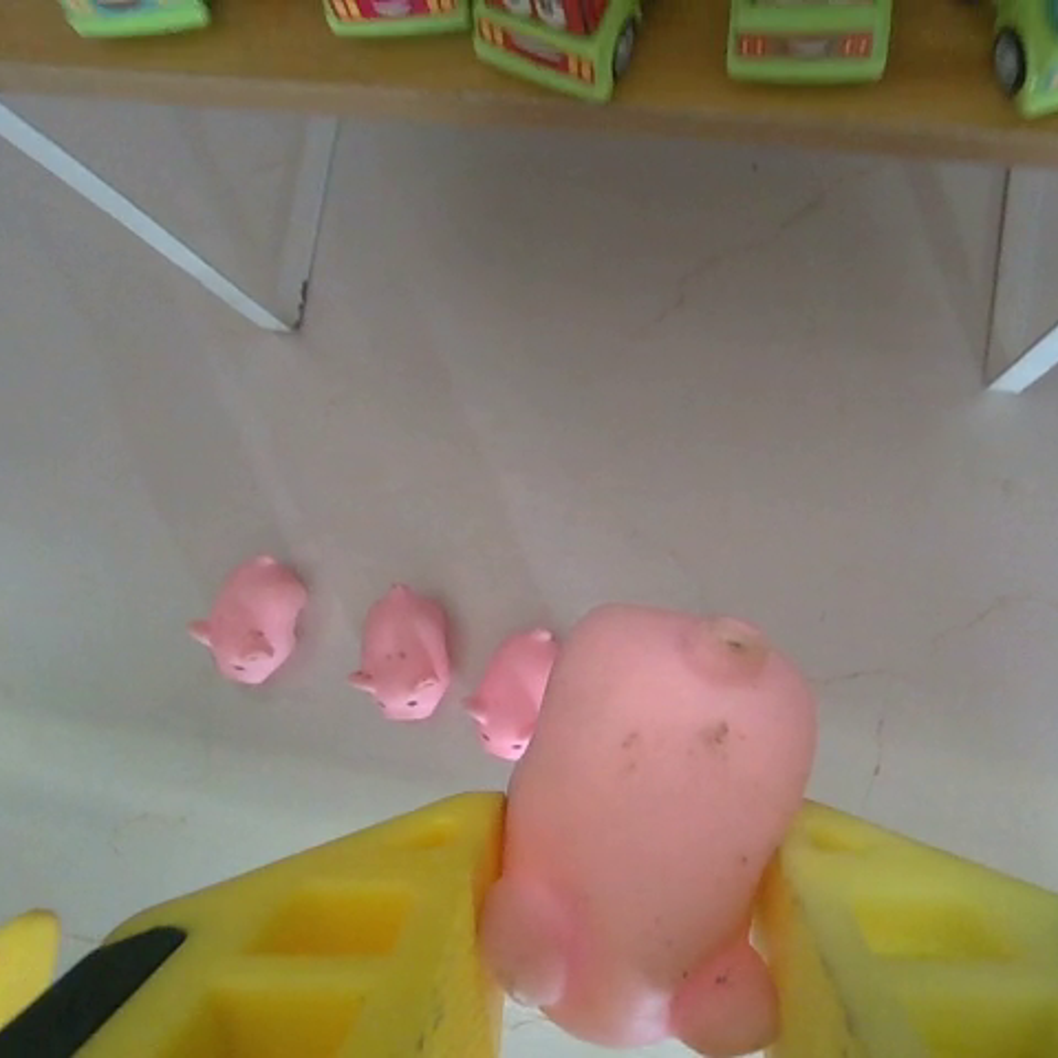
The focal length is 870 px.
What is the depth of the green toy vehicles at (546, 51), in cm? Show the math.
Real size ≈ 3.2 cm
Edge pixels: (474, 51), (631, 51)
Apparent size = 631 - 474 = 157 px
Depth = focal length * real size / apparent size = 870 * 3.2 / 157 = 17.7 cm
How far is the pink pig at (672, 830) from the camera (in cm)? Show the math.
Real size ≈ 2.6 cm
Edge pixels: (504, 813), (781, 842)
Apparent size = sqrt((781 - 504)^2 + (842 - 813)^2) = 279 px
Depth = focal length * real size / apparent size = 870 * 2.6 / 279 = 8.1 cm
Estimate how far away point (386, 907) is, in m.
0.071
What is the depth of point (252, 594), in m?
0.316
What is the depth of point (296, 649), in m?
0.338
